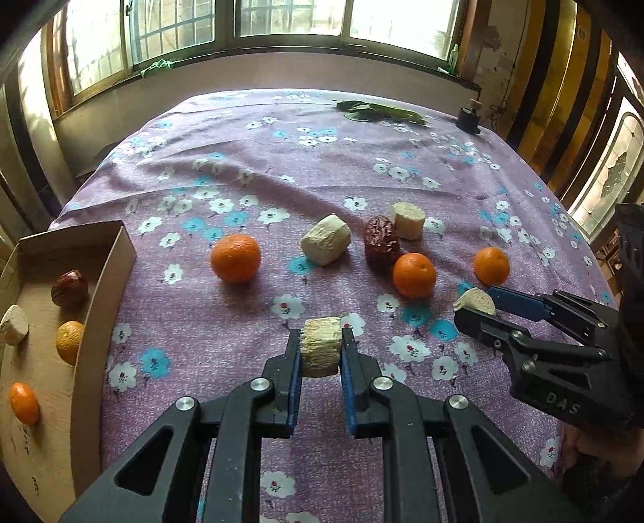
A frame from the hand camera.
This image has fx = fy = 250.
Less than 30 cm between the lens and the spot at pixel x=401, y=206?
yes

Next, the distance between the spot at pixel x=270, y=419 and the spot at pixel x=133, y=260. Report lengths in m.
0.194 m

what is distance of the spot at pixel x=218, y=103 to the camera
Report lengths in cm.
44.3 cm

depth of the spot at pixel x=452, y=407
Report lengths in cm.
6.3 cm

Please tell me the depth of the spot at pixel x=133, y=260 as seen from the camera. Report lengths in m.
0.174 m

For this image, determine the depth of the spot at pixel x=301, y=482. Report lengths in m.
0.099 m

